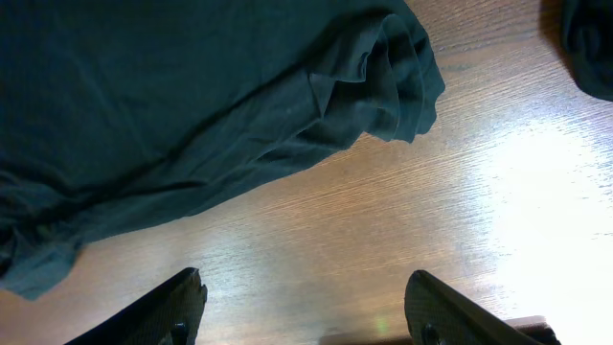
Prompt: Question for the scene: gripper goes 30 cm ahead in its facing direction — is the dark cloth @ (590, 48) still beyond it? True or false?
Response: False.

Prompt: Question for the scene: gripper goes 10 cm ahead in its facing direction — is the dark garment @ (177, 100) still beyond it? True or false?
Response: True.

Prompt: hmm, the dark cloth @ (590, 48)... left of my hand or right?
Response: Right.

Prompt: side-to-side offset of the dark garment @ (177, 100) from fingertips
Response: Left 0.127 m.

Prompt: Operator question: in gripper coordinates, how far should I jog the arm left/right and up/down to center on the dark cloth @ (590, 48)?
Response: Right 0.200 m, up 0.060 m.

